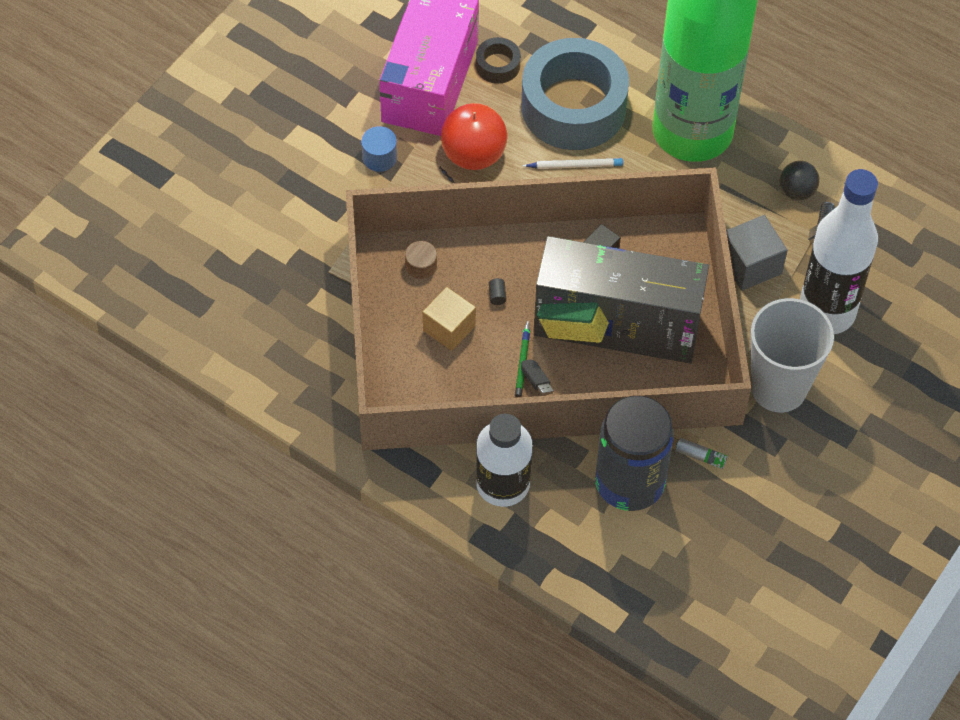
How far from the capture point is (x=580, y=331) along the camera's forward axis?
2.254m

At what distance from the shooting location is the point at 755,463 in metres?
2.257

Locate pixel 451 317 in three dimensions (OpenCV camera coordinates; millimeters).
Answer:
(-29, -43, 2288)

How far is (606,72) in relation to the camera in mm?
2445

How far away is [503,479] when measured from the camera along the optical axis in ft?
7.153

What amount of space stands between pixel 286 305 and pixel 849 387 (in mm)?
579

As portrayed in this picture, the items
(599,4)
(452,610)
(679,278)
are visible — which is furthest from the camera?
(599,4)

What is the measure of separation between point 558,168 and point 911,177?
3.497 ft

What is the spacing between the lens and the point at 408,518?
7.295 feet

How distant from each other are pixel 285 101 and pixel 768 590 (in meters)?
0.754

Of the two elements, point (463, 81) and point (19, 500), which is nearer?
point (463, 81)

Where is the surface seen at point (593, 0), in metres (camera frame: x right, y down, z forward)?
(0.174, -0.551, 3.500)

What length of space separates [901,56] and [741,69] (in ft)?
3.920

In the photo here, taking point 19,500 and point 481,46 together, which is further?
point 19,500

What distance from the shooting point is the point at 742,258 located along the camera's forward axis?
2317 millimetres

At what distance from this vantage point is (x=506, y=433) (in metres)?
2.142

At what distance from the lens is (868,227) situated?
2194 millimetres
